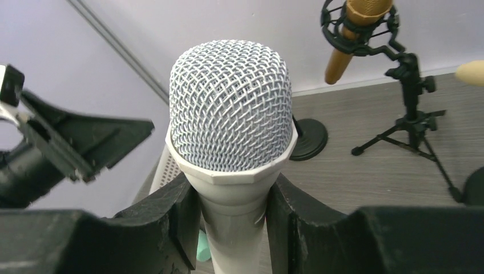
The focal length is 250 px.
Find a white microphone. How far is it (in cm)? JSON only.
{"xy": [232, 134], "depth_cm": 7.7}
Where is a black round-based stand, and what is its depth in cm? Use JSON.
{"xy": [311, 142], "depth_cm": 52.4}
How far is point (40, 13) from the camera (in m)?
0.657
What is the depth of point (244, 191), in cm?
8.9
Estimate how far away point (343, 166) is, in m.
0.470
